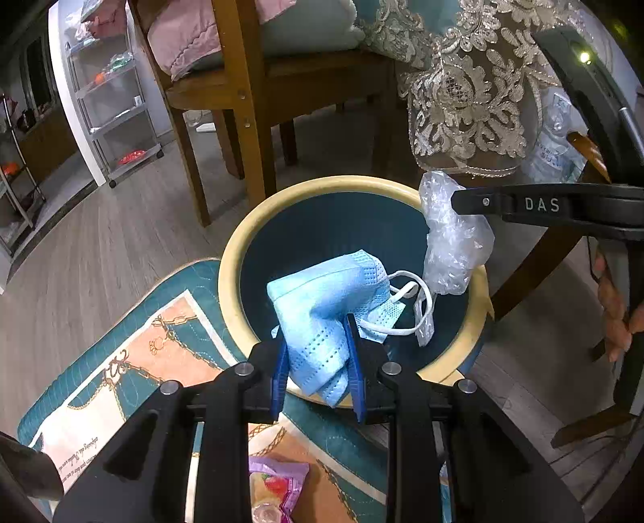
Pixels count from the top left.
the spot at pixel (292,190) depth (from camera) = 11.3 inches
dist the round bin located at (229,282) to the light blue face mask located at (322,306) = 5.2 inches
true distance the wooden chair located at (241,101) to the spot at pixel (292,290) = 10.3 inches
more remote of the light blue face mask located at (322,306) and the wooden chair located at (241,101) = the wooden chair
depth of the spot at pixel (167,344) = 7.8 inches
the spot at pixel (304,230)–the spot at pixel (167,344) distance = 8.5 inches
